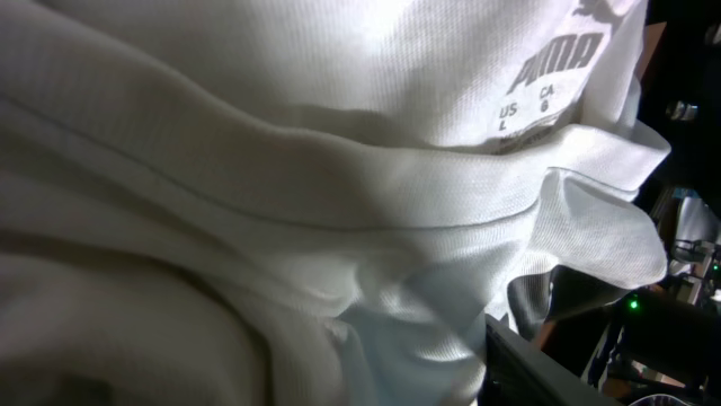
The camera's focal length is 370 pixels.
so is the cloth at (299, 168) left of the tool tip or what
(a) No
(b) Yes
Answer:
b
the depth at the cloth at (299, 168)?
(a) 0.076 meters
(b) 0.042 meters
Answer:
a
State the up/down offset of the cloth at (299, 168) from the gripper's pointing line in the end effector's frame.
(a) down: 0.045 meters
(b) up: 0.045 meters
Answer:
b
